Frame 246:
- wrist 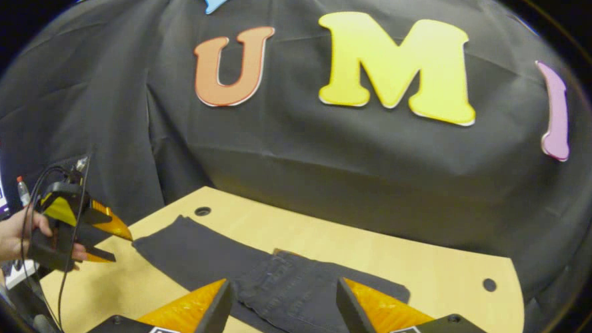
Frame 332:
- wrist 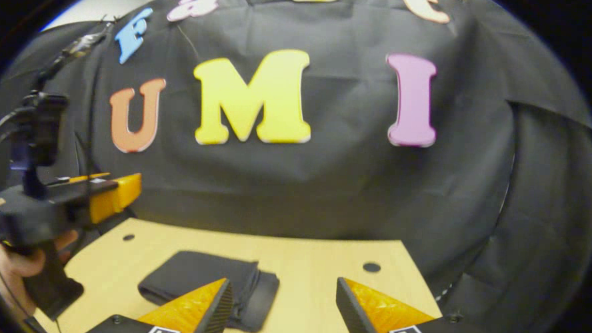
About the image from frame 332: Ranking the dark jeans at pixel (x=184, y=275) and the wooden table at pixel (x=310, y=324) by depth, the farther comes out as the dark jeans.
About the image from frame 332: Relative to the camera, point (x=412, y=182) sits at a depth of 0.585 m.
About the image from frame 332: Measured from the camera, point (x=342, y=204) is 0.638 m away.
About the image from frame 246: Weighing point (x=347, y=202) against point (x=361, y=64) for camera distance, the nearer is point (x=361, y=64).
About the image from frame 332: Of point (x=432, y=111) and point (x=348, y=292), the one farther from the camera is point (x=432, y=111).
